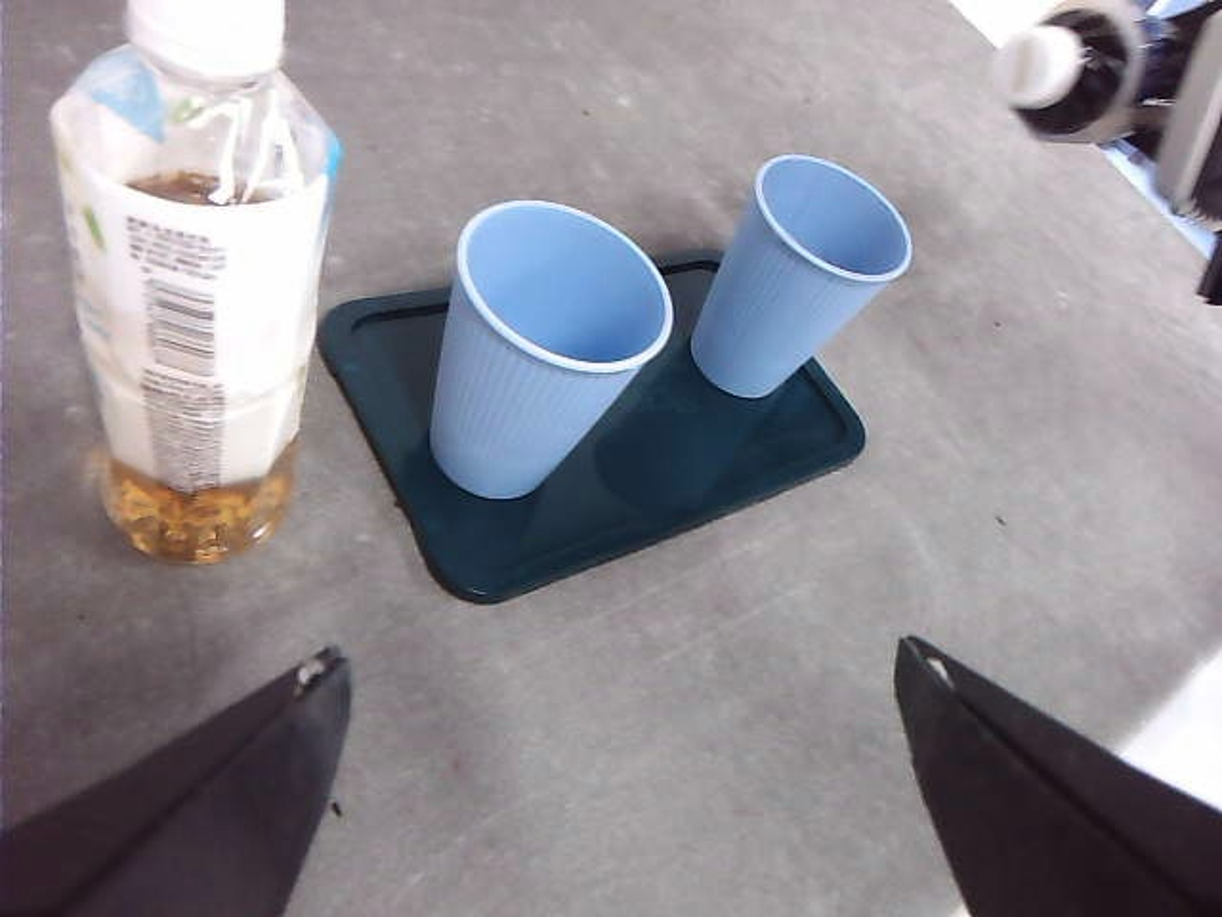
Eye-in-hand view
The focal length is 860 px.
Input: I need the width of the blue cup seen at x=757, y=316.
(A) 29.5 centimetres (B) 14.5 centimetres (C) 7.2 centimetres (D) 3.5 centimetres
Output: C
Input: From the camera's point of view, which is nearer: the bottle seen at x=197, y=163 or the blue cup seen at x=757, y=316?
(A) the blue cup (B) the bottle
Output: B
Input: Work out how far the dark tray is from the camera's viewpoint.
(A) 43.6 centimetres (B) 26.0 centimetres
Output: A
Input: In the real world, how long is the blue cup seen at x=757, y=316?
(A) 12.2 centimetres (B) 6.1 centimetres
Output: A
